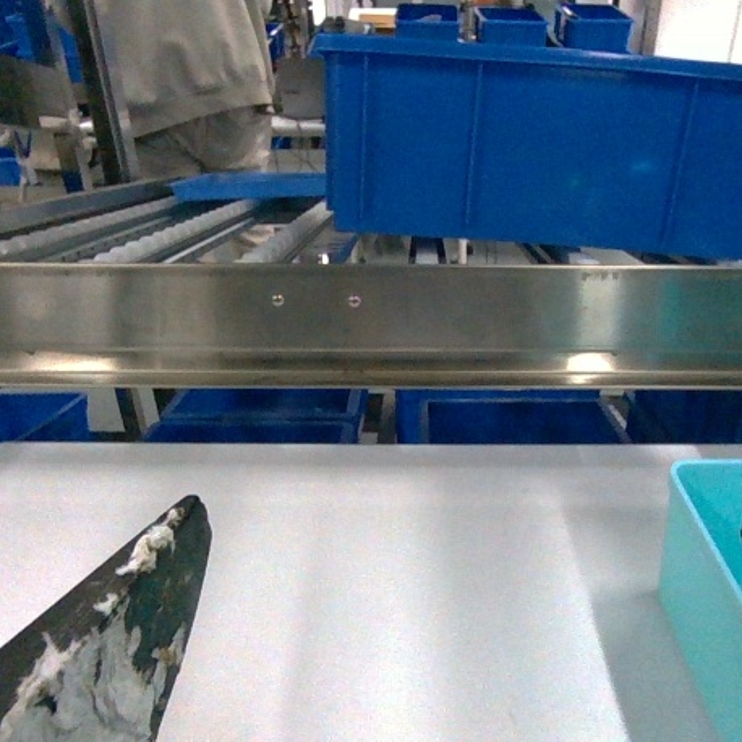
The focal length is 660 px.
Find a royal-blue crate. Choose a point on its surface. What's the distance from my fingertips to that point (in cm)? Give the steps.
Where the fingertips would meet: at (477, 517), depth ≈ 10.0 cm
Royal-blue crate: at (666, 167), depth ≈ 60.4 cm
Forward = object depth - fingertip depth = 60.4 - 10.0 = 50.4 cm
Right of the fingertips ≈ 21.8 cm
Down from the fingertips ≈ -20.8 cm
Distance = sqrt(forward^2 + right^2 + down^2) = sqrt(50.4^2 + 21.8^2 + (-20.8)^2) = 58.7 cm
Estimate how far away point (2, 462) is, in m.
0.579
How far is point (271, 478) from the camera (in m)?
0.552
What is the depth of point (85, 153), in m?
1.076
